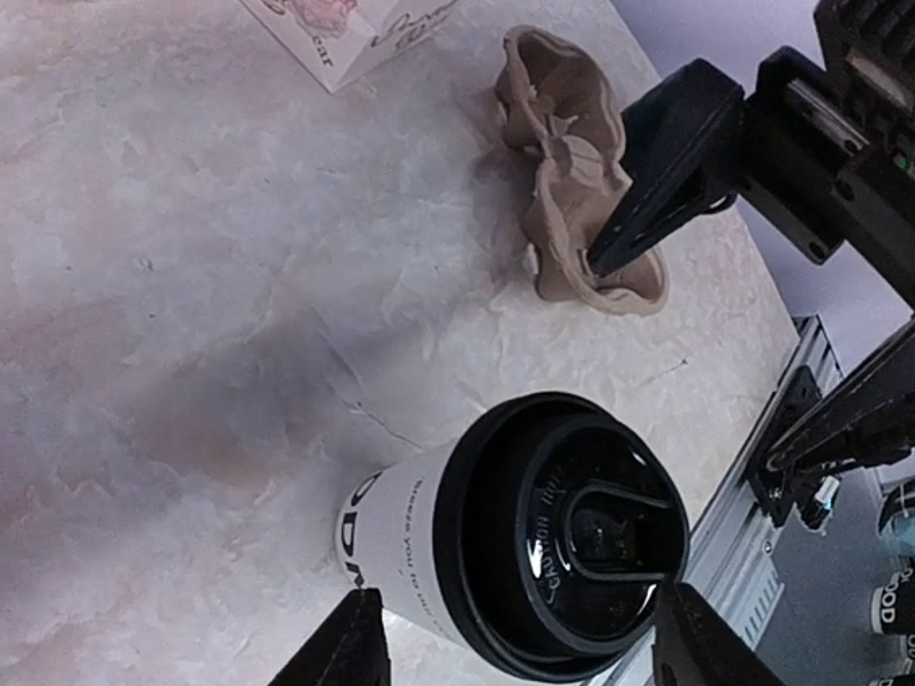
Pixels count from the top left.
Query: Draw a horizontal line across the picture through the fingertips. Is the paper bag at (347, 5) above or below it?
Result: Above.
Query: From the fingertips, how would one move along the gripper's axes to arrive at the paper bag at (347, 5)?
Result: Left by 8.4cm / up by 12.6cm / forward by 23.6cm.
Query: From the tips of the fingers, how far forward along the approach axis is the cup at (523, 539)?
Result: 3.5cm.
